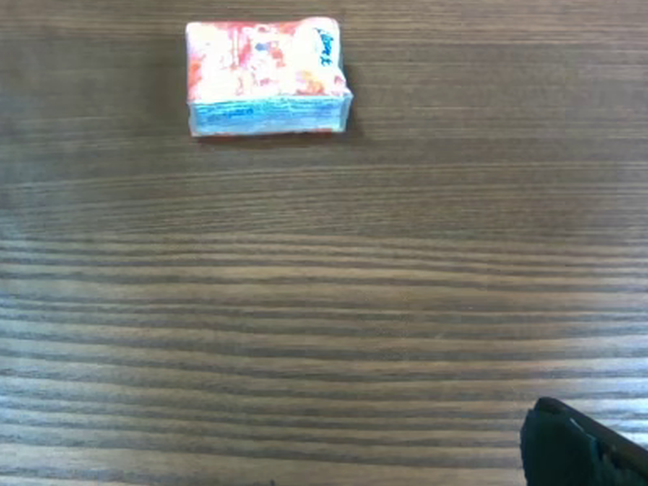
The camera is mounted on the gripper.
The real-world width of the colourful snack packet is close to 7 centimeters.
